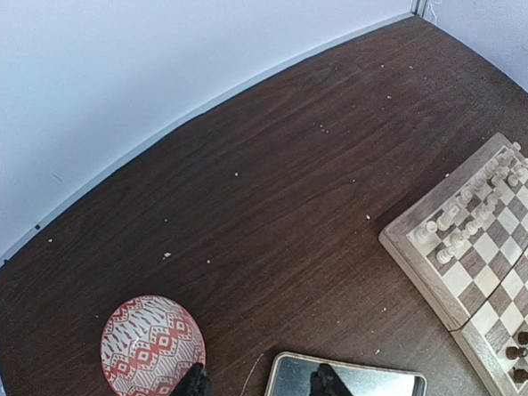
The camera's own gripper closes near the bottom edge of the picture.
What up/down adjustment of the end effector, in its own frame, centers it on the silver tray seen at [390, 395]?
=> 191 millimetres down
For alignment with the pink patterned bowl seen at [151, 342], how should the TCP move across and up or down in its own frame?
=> 122 millimetres left, 165 millimetres down
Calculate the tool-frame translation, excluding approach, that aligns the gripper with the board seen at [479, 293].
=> 248 millimetres right, 97 millimetres down
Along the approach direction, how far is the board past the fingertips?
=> 152 millimetres
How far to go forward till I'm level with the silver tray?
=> 102 millimetres
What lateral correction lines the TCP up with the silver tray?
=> 140 millimetres right
